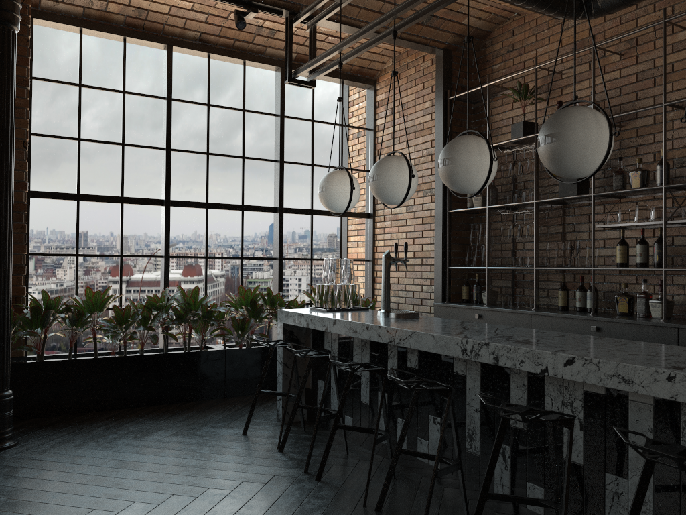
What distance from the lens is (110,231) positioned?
18.5 ft

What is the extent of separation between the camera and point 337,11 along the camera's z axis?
17.5 ft

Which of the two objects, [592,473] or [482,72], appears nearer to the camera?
[592,473]

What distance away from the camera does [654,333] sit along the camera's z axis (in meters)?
4.02

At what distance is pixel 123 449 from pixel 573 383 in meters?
2.96

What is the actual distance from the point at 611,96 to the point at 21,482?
503cm

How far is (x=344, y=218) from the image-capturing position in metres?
6.98

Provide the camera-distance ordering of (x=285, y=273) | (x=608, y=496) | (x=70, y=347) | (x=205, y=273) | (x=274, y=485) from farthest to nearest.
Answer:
1. (x=285, y=273)
2. (x=205, y=273)
3. (x=70, y=347)
4. (x=274, y=485)
5. (x=608, y=496)

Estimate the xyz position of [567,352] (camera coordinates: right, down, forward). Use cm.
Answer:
(94, 40, 248)

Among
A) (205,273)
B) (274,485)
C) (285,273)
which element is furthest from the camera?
(285,273)

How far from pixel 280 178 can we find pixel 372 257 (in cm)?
148

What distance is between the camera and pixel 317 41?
637cm

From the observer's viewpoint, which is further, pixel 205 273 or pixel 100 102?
pixel 205 273

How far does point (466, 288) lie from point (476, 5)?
2695 mm

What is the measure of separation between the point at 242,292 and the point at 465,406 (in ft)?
10.6

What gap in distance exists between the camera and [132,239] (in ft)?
18.9

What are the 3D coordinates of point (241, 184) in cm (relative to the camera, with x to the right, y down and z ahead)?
(-108, -78, 633)

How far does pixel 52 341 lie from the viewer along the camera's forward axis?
5389mm

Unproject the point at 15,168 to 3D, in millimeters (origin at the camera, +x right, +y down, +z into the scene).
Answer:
(-2796, -757, 5066)

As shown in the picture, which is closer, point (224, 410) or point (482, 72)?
point (224, 410)

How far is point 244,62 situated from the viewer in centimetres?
635

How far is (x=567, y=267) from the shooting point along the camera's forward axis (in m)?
4.78

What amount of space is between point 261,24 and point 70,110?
2.02 m
